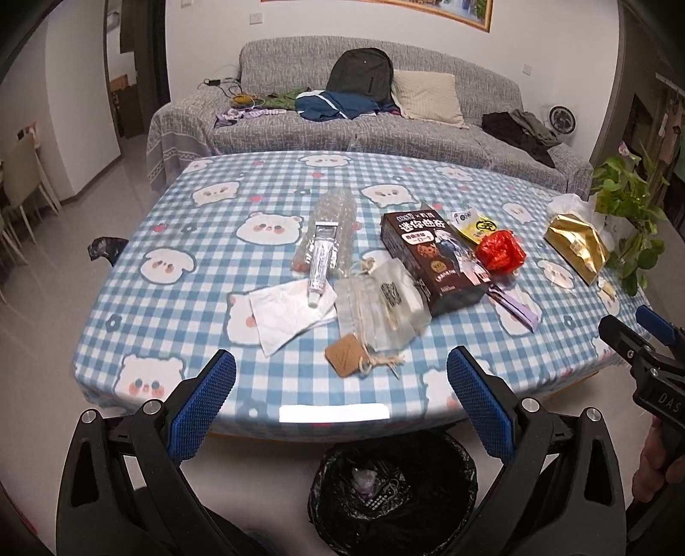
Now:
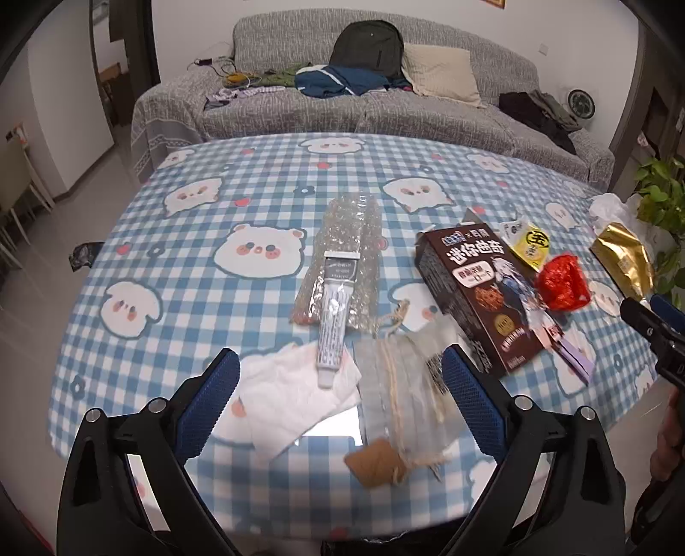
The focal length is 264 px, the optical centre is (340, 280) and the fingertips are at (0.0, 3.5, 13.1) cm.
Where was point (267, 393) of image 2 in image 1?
[273, 308]
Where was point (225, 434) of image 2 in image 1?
[239, 339]
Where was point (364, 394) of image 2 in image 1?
[339, 309]
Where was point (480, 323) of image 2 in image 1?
[421, 265]
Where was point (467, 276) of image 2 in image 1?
[412, 238]
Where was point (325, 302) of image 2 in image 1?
[315, 251]
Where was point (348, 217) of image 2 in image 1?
[332, 203]
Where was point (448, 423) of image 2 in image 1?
[399, 329]
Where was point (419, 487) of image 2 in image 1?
[381, 381]
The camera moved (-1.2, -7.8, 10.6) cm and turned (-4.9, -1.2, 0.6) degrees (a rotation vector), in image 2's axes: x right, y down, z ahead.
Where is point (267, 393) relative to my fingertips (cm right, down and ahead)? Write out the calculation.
Same point in image 1: (273, 308)
Lens distortion: too large to triangulate
Depth by eye: about 18.8 cm
Right of the camera: about -5.7 cm
Down from the camera: about 8.8 cm
Offset = (right, down, depth) - fingertips = (-5.7, 8.8, 18.8) - (0.0, 3.5, 13.1) = (-5.7, 5.3, 5.7) cm
If I closed now, would that point be between the fingertips? no
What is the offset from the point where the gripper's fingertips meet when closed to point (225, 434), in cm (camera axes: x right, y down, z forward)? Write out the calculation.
Same point in image 1: (239, 339)
Lens distortion: too large to triangulate
Depth by eye: about 16.5 cm
Right of the camera: about -8.8 cm
Down from the camera: about 11.9 cm
Offset = (right, down, depth) - fingertips = (-8.8, 11.9, 16.5) - (0.0, 3.5, 13.1) = (-8.8, 8.4, 3.4) cm
If I closed now, would that point be between the fingertips? no
